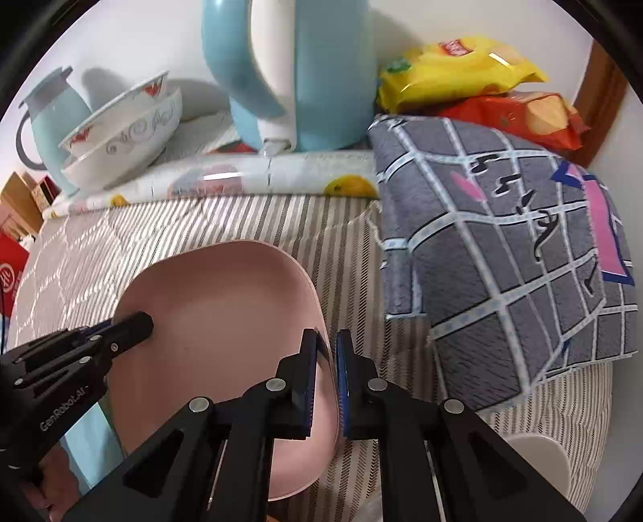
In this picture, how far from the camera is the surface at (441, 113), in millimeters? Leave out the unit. 186
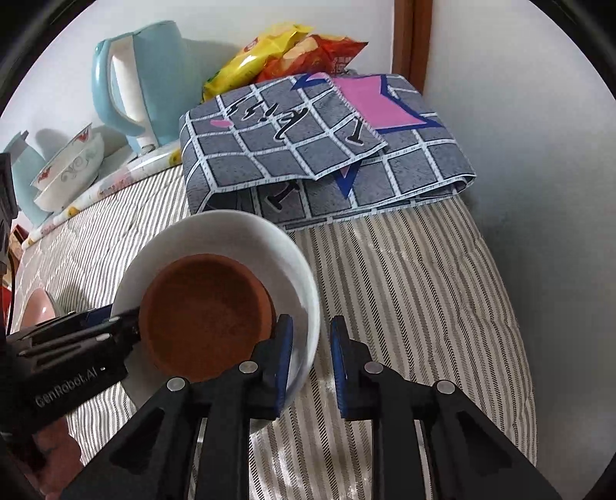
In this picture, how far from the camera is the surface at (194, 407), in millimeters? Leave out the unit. 61
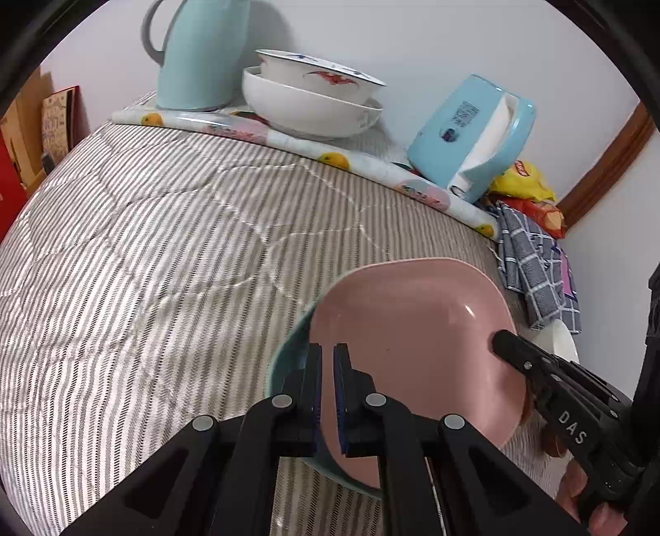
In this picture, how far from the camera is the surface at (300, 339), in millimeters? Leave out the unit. 139
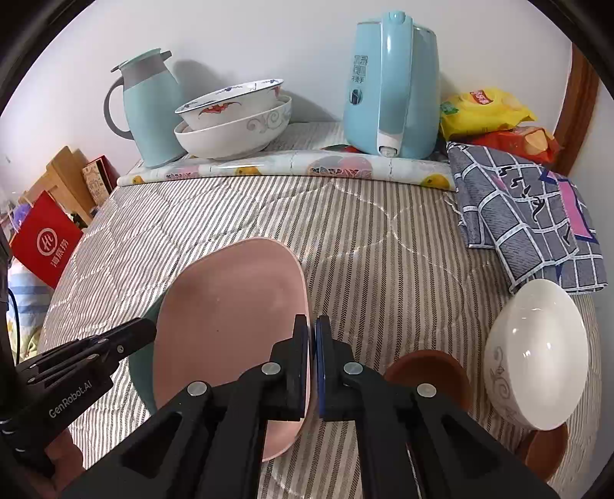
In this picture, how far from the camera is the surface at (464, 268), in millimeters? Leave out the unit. 202
